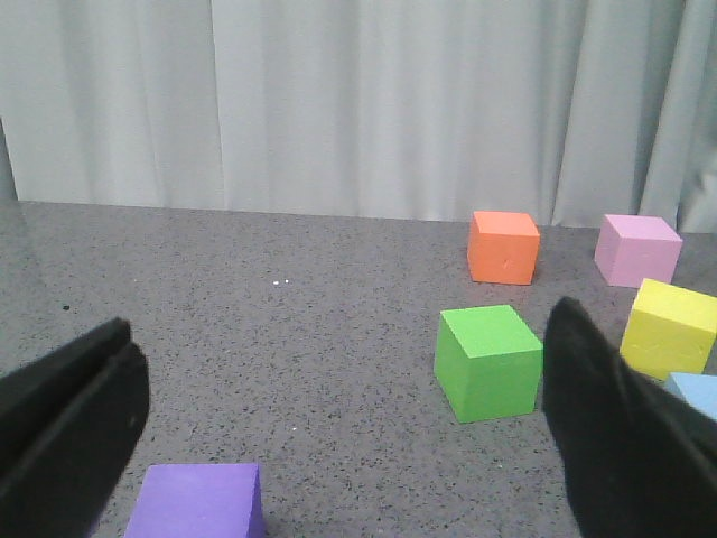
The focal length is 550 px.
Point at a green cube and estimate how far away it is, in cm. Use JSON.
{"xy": [489, 353], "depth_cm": 39.3}
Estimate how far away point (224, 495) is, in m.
0.286
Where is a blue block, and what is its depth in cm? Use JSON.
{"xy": [696, 389], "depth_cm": 36.9}
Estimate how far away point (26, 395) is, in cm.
6.7
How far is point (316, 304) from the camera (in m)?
0.556
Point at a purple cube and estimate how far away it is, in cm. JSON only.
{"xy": [187, 501], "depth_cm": 28.2}
